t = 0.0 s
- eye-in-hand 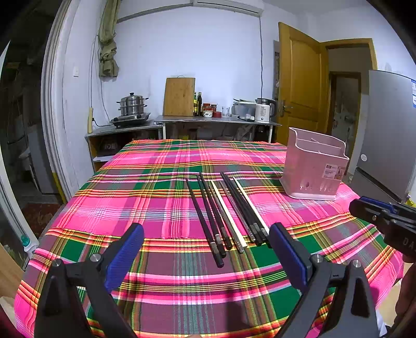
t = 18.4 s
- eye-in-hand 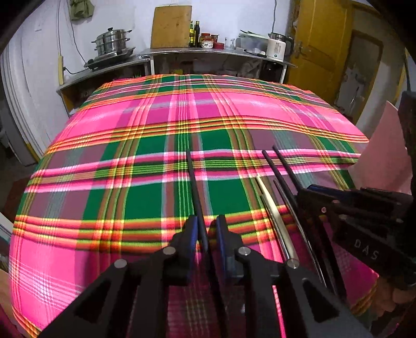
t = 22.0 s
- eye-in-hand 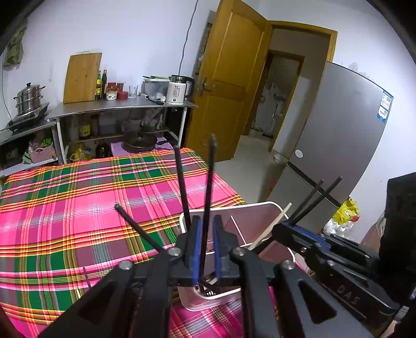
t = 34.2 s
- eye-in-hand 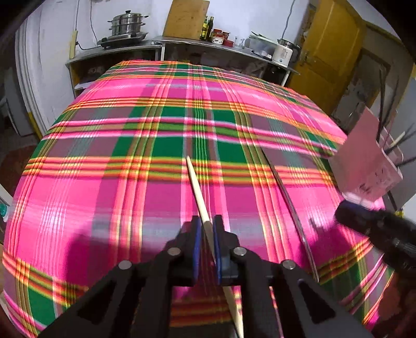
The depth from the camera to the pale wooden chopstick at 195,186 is 0.152 m.
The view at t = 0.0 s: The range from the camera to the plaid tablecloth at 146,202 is 0.286 m.
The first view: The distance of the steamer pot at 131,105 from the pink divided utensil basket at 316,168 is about 1.443 m.
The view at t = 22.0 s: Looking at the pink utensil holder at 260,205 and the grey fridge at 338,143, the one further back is the grey fridge.
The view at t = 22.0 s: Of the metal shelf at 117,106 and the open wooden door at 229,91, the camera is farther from the open wooden door.
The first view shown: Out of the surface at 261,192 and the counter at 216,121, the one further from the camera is the counter at 216,121.
